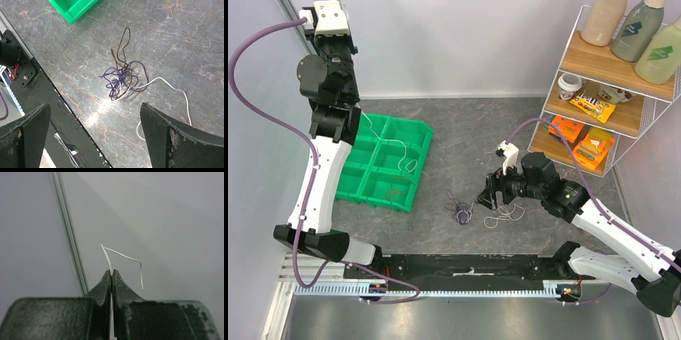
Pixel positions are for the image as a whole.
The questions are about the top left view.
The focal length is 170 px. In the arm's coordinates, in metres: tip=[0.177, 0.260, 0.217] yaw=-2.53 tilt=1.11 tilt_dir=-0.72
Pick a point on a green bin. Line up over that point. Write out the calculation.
Green bin: pixel (89, 1)
Going straight down, the gripper lands at: (141, 111)
Offset right in the image ≈ -0.089 m
Offset up in the image ≈ 0.238 m
Image right, in the arm's axes = (cos(yaw), sin(yaw)) = (cos(-2.53), sin(-2.53)) = (-0.819, -0.574)
Image up, in the arm's axes = (-sin(yaw), cos(yaw)) = (0.574, -0.819)
Move = offset right × image right + offset up × image up = -0.089 × (-0.819, -0.574) + 0.238 × (0.574, -0.819) = (0.210, -0.144) m
Goal = tip + move = (0.177, 0.260) + (0.210, -0.144) = (0.387, 0.116) m
Length of the move = √(0.210² + (-0.144)²) = 0.255 m
Lined up before the move (within 0.02 m)? 0.255 ≥ 0.02, so no
